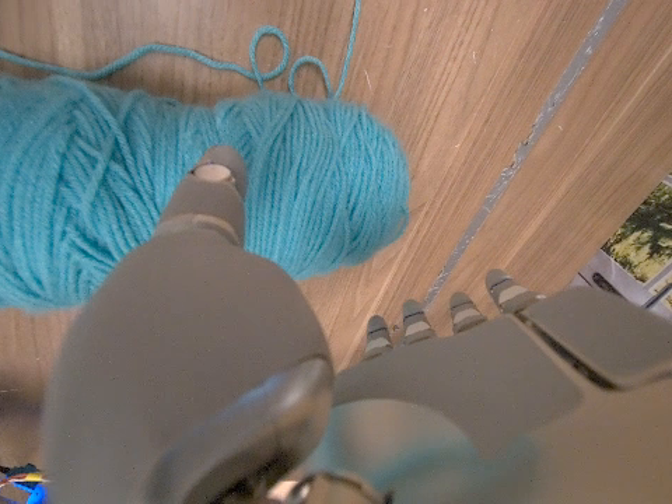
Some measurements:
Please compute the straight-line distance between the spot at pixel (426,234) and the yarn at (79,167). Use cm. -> 27.3 centimetres.
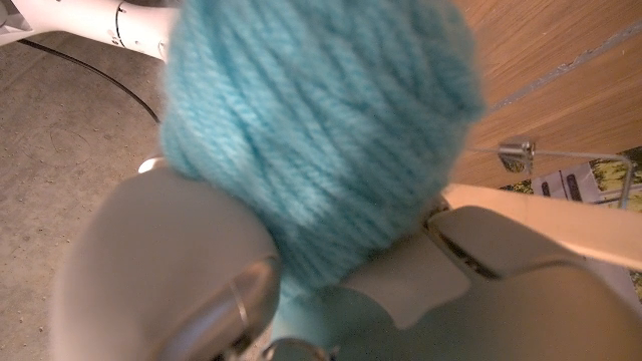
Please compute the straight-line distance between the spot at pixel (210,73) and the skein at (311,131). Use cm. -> 3.0 centimetres.
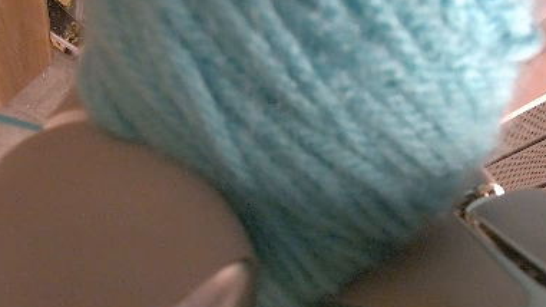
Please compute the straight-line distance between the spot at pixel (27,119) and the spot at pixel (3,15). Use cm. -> 23.2 centimetres.
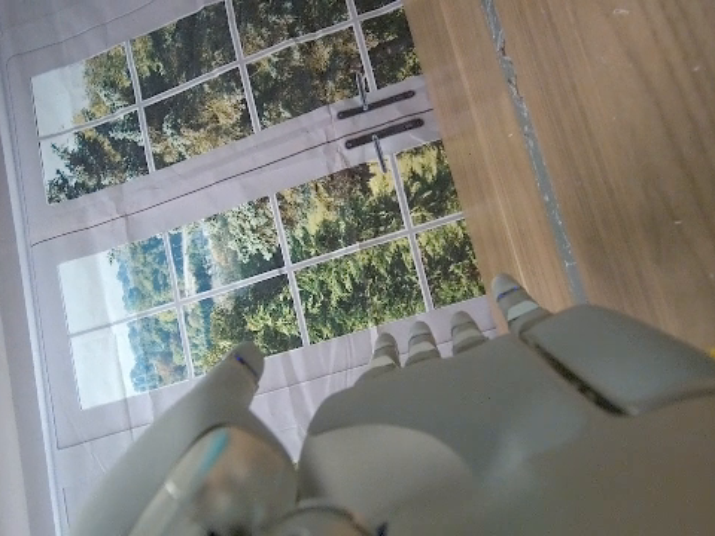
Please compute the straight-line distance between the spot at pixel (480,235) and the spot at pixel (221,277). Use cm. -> 39.2 centimetres.
